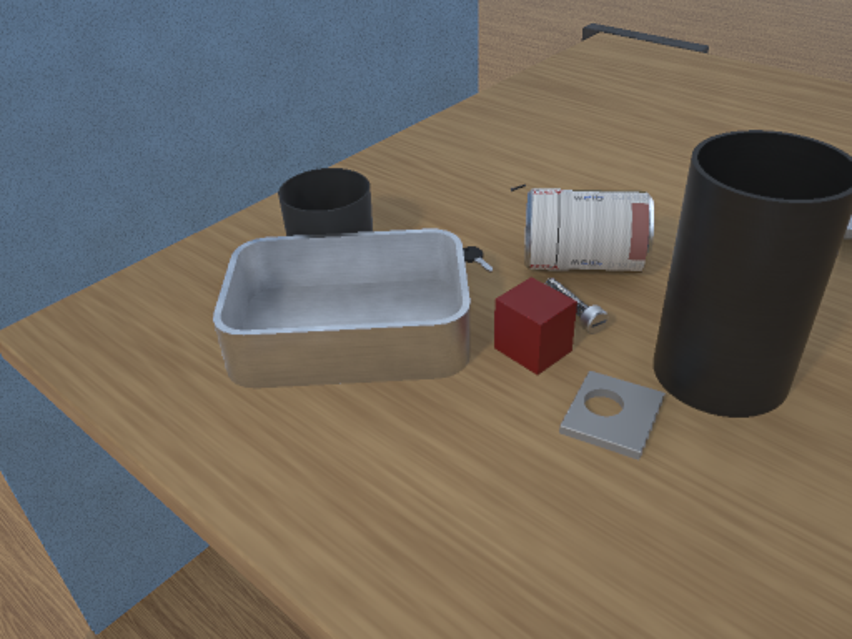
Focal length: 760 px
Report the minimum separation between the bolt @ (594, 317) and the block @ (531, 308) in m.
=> 0.022 m
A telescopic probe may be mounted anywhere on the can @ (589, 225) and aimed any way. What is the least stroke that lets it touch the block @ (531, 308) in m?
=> 0.061 m
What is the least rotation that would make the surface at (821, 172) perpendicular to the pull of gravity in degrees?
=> 90 degrees
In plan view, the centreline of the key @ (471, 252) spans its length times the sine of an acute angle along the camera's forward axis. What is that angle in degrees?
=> 60 degrees
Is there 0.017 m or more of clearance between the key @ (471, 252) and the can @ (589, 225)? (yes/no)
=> yes
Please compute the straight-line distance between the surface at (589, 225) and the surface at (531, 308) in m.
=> 0.123 m
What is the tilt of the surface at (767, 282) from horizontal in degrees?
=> 90 degrees
